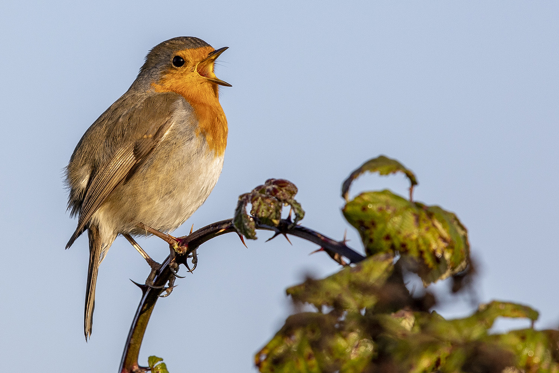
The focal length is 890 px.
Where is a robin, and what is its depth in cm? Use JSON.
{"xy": [148, 153], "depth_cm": 30.9}
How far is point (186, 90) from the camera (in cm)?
32.9
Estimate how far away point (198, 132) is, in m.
0.307
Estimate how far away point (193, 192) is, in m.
0.306
